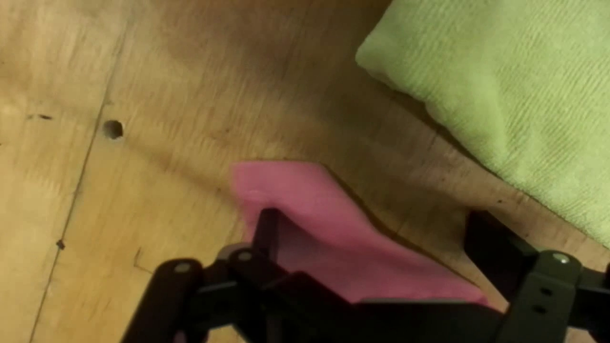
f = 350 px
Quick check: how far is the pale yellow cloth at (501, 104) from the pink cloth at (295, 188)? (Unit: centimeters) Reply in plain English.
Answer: It's about 8.8 cm.
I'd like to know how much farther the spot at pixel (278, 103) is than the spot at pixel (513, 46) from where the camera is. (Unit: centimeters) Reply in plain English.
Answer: Depth difference is 3.4 cm.
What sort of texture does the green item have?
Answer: It has fine ribbed lines running across a soft, fuzzy-looking surface.
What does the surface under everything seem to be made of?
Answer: Wood, possibly plywood
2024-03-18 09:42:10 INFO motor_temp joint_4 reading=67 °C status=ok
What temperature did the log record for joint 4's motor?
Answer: 67 °C
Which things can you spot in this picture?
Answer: A pink cloth, a green cloth, a black gripper and a tabletop
